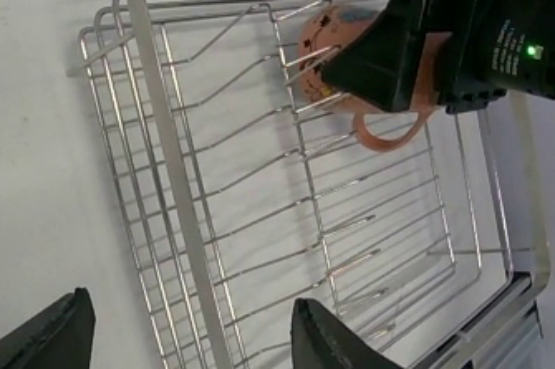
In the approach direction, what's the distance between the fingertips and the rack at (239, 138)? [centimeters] 28.9 cm
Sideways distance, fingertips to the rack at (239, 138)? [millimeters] Right by 20 mm
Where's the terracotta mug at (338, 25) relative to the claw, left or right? Right
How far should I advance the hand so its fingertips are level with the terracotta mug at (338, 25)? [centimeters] 32.9 cm
